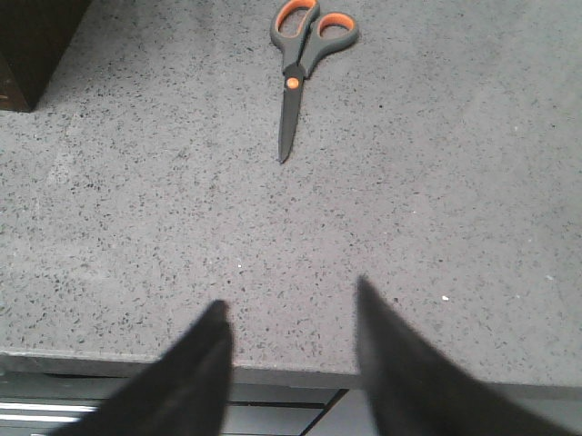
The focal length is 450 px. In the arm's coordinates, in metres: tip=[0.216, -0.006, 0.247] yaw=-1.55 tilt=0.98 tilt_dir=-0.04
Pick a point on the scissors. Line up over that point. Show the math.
Scissors: pixel (306, 47)
Spot straight below the gripper: (277, 429)
Error right in the image: about 0.022 m
Error up in the image: about 0.303 m
Image right, in the arm's axes = (cos(yaw), sin(yaw)) = (cos(-1.55), sin(-1.55)) = (0.021, -1.000)
Image up, in the arm's axes = (-sin(yaw), cos(yaw)) = (1.000, 0.021)
Move = error right * image right + error up * image up = 0.022 * (0.021, -1.000) + 0.303 * (1.000, 0.021) = (0.303, -0.016) m
Target = tip + move = (0.216, -0.006) + (0.303, -0.016) = (0.519, -0.022) m
Length of the move = sqrt(0.303^2 + (-0.016)^2) = 0.303 m
Lined up before moving (within 0.02 m)? 0.303 >= 0.02, so no
